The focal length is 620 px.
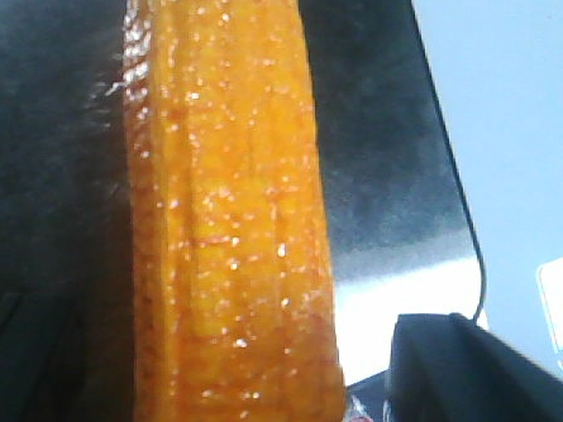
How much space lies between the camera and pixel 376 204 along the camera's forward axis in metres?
0.172

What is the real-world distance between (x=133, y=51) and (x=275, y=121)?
0.034 meters

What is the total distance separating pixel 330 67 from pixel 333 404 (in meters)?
0.095

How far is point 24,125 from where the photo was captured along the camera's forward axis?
5.39 inches

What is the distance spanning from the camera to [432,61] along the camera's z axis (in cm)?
23.3

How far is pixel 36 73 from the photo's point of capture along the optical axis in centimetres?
13.9

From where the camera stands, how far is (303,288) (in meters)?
0.110

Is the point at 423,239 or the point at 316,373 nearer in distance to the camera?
the point at 316,373

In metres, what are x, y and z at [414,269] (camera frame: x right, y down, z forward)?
(0.037, 0.016, 0.176)

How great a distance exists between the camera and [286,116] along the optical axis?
0.117m

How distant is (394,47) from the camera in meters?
0.179

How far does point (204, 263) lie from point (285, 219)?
17mm

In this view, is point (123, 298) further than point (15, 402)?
Yes

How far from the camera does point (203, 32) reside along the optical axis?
11.5cm

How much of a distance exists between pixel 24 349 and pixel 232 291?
34mm

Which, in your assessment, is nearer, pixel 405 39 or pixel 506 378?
pixel 506 378

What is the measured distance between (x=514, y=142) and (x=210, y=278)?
0.177 metres

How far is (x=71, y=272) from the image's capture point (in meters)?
0.138

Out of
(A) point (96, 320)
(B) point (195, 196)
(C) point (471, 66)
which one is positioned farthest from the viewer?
(C) point (471, 66)

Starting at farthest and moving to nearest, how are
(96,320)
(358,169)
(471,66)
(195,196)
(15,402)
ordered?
(471,66) → (358,169) → (96,320) → (195,196) → (15,402)

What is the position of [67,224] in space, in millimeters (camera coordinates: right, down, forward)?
(-49, 3, 139)

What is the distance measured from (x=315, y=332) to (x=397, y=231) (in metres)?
0.072

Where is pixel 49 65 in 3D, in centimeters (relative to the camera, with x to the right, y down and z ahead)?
(-5.3, -3.4, 14.0)
